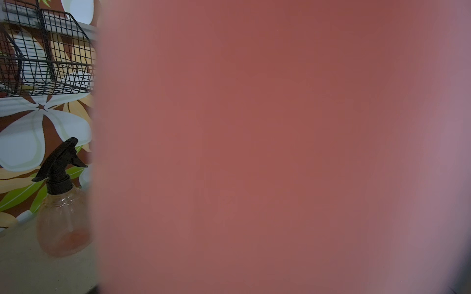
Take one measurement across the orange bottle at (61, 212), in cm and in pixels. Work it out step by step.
Physical span ≈ 19.7 cm
Edges: (58, 146), (64, 257)
Span in pixels = √((64 − 58)² + (257 − 146)²) = 111 px
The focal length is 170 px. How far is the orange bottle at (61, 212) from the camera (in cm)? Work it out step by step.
Depth = focal length × physical span / span in pixels = 170 × 19.7 / 111 = 30.2 cm
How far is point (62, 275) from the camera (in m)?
0.286
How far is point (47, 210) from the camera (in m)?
0.284
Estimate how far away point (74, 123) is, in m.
0.444
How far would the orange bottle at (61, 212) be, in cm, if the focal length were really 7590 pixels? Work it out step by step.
Depth = focal length × physical span / span in pixels = 7590 × 19.7 / 111 = 1347.1 cm
